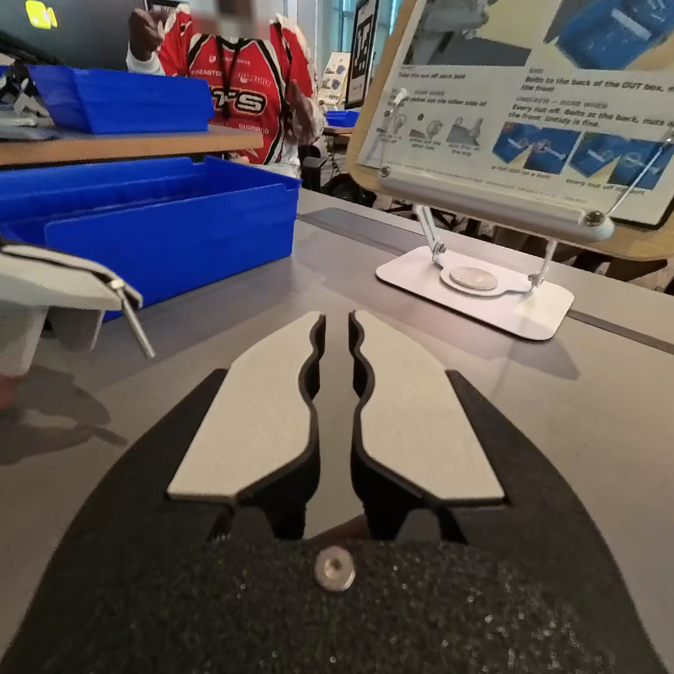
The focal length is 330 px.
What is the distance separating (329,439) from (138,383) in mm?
160

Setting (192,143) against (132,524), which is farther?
(192,143)

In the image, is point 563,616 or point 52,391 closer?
point 563,616

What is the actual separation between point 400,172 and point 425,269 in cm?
16.6

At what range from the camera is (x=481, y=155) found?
1.022ft

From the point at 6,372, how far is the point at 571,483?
33.6 centimetres

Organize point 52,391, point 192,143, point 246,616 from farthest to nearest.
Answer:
point 192,143 → point 52,391 → point 246,616

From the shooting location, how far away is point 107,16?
286.9 centimetres

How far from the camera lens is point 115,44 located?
296.9 cm

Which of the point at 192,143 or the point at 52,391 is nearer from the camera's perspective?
the point at 52,391

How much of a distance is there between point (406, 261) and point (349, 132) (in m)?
2.682

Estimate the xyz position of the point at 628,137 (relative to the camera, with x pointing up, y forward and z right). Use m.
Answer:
(0.155, 0.256, 0.226)

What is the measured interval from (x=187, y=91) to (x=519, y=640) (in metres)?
0.980

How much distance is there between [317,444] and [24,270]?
0.567 feet

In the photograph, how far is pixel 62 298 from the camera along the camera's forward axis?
0.158 meters

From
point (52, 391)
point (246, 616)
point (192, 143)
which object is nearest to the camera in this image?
point (246, 616)

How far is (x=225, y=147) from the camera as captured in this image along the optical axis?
785 millimetres

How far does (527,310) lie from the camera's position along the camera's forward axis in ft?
1.288

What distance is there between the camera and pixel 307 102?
1132 mm

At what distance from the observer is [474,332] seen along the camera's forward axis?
0.357 m

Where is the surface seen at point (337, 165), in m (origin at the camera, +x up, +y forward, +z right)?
(1.836, 3.553, 0.007)

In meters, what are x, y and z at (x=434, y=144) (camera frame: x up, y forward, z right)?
(0.195, 0.336, 0.099)

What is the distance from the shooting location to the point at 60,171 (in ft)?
1.326
